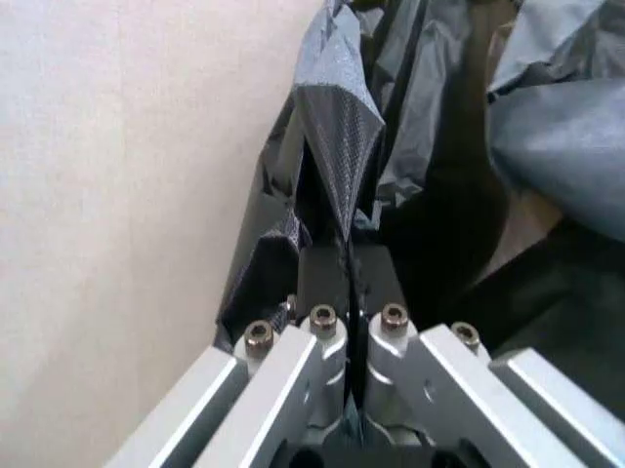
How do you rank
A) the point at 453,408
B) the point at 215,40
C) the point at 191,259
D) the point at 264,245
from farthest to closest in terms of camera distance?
the point at 191,259, the point at 215,40, the point at 264,245, the point at 453,408

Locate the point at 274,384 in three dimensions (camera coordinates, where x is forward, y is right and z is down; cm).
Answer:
(7.0, -0.8, 2.5)

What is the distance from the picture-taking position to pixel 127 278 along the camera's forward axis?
29.8 centimetres

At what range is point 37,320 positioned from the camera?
28.2cm

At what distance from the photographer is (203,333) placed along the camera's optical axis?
0.350 m

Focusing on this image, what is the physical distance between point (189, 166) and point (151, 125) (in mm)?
39

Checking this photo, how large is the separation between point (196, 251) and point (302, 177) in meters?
0.220

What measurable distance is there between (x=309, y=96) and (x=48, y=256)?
273 millimetres

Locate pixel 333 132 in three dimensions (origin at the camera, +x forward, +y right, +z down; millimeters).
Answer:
(114, 8, -28)

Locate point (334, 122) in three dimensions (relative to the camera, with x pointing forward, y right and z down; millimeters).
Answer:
(114, 9, -30)

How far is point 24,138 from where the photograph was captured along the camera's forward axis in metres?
0.231

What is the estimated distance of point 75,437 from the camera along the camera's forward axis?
34.1 centimetres

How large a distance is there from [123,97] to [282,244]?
20.0cm

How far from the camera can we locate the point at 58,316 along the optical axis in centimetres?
28.7

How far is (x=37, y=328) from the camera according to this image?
284 millimetres

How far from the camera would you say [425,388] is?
0.077 m

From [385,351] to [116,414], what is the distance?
37.5 centimetres

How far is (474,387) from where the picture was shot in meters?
0.065

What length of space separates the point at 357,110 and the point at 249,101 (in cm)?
18.7

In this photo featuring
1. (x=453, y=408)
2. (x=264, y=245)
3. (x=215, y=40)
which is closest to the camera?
(x=453, y=408)

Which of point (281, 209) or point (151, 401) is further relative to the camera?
point (151, 401)

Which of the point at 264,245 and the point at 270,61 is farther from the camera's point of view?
the point at 270,61

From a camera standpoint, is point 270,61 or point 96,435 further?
point 96,435
